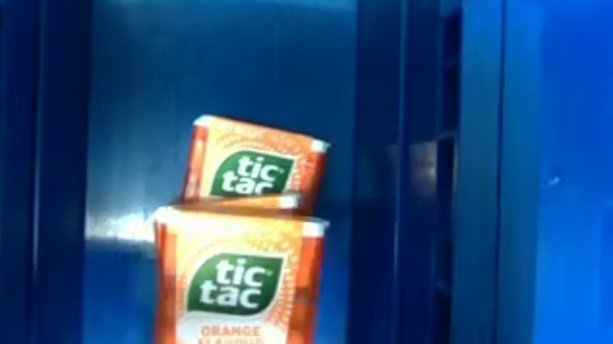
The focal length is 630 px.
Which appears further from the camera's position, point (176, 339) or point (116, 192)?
point (116, 192)

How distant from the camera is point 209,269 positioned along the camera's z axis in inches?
5.62

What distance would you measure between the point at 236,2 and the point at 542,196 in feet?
0.359

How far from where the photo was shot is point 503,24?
0.379 feet

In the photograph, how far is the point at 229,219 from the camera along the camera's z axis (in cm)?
14.4

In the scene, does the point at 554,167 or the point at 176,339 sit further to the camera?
the point at 554,167

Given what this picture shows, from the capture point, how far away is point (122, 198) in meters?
0.184

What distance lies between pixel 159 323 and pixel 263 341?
0.081 feet

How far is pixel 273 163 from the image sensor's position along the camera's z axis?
0.555ft

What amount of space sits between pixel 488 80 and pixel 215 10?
100 millimetres

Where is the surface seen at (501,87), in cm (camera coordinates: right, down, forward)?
(3.3, -1.5, 11.5)

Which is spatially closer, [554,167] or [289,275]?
[289,275]

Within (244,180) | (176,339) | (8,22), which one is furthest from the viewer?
(244,180)

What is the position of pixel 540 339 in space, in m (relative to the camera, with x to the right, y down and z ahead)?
(0.070, 0.051, 0.201)

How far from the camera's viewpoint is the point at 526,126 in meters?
0.116

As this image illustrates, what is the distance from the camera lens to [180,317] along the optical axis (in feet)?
0.468

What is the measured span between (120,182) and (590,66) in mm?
146

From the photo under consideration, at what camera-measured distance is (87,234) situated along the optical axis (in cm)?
18.2

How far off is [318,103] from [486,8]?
0.083 metres

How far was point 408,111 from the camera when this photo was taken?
14.5 centimetres

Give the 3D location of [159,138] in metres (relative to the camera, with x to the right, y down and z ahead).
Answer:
(-0.045, -0.010, 0.186)

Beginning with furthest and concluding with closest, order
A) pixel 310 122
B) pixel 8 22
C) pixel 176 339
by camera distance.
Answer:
1. pixel 310 122
2. pixel 176 339
3. pixel 8 22

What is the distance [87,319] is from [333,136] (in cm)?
9.3
